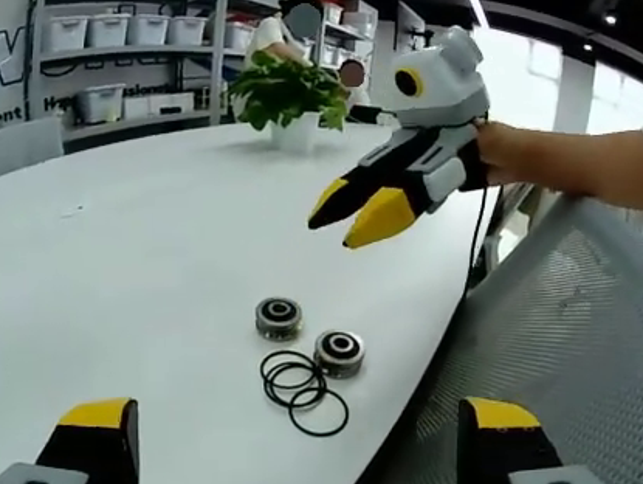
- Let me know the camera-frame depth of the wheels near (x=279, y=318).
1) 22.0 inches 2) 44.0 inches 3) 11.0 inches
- 3) 11.0 inches
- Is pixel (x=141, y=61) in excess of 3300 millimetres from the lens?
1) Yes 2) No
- 2) No
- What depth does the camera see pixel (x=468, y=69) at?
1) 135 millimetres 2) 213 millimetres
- 2) 213 millimetres
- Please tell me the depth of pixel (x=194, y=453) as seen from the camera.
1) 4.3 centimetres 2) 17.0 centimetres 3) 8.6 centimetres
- 2) 17.0 centimetres
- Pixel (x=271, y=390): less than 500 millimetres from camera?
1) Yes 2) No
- 1) Yes
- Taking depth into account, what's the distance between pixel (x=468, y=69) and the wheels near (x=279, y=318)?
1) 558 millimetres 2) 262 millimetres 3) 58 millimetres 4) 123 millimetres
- 2) 262 millimetres
